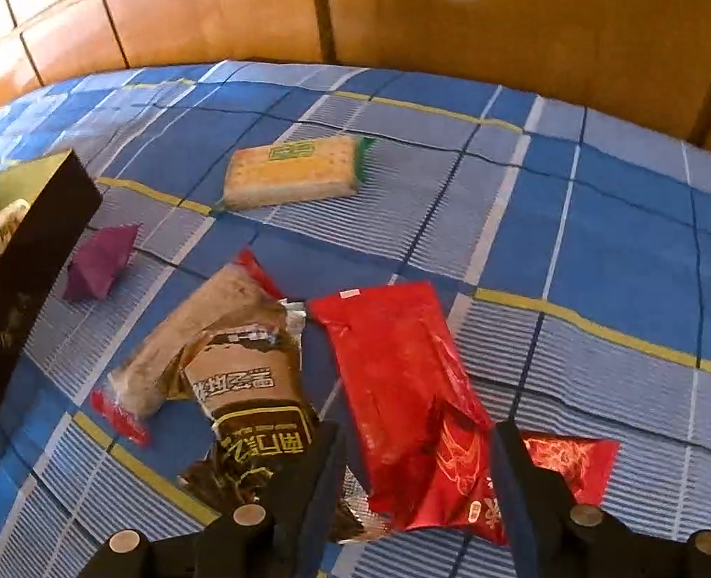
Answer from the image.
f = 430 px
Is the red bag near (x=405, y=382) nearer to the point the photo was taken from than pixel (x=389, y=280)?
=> yes
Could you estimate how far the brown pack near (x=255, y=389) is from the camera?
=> roughly 16.9 centimetres
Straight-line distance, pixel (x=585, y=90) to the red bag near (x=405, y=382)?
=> roughly 32.7 centimetres
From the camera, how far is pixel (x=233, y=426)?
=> roughly 15.7 centimetres
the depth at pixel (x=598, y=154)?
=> roughly 27.5 centimetres
